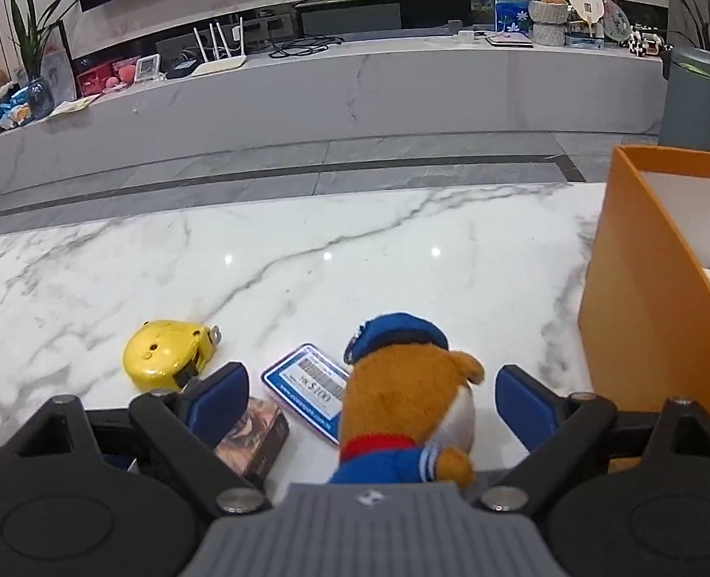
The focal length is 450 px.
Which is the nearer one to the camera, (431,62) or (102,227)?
(102,227)

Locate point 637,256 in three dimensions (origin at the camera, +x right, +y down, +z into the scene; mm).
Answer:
(113, -11, 156)

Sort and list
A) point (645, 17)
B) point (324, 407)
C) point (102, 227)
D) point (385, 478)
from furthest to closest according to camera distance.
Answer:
point (645, 17) → point (102, 227) → point (324, 407) → point (385, 478)

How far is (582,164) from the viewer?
119.4 cm

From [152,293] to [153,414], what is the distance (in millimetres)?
249

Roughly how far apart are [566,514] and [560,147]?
1.467 metres

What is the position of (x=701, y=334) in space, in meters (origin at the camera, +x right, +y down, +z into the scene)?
(0.103, 0.016, 0.105)

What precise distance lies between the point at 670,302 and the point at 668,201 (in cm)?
9.7

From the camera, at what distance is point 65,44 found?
4.857 ft

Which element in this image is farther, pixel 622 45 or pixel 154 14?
pixel 154 14

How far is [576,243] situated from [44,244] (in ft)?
1.601

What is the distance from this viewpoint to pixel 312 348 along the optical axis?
0.779ft

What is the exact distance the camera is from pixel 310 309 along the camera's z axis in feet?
0.893

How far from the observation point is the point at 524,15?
1317 millimetres

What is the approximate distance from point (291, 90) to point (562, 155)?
90.3 cm

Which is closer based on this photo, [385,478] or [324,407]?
[385,478]

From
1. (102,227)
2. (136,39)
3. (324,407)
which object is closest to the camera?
(324,407)

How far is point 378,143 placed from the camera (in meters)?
1.432

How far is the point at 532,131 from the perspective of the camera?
1.396 metres

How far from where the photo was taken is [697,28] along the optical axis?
1.106 m

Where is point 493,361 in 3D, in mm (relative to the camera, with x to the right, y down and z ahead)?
(71, 38, 224)

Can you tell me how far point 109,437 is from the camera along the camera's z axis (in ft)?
0.256

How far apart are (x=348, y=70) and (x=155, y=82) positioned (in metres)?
0.772
